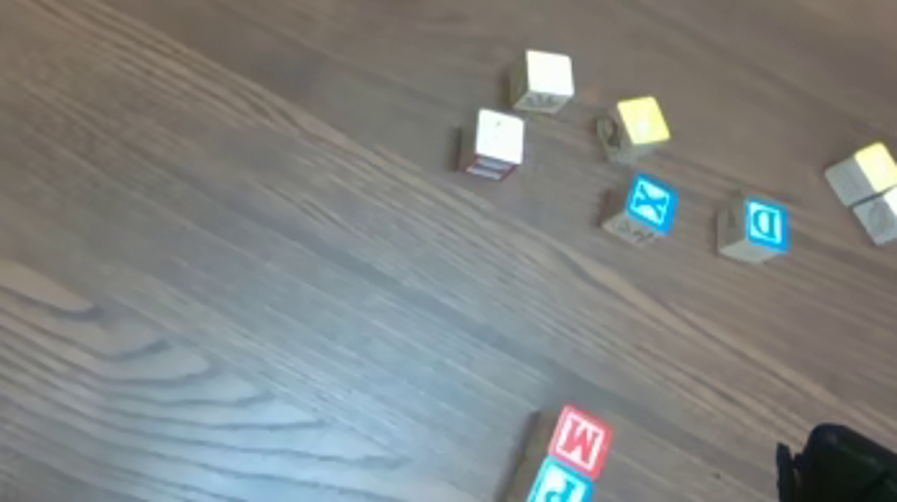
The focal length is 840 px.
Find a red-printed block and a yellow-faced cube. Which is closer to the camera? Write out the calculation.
Red-printed block: pixel (583, 439), depth: about 44.6 cm
Yellow-faced cube: pixel (634, 131), depth: about 52.7 cm
Comparison: 44.6 < 52.7
Closer: red-printed block
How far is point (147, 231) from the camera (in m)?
0.458
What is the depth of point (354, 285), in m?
0.477
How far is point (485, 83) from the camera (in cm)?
54.8
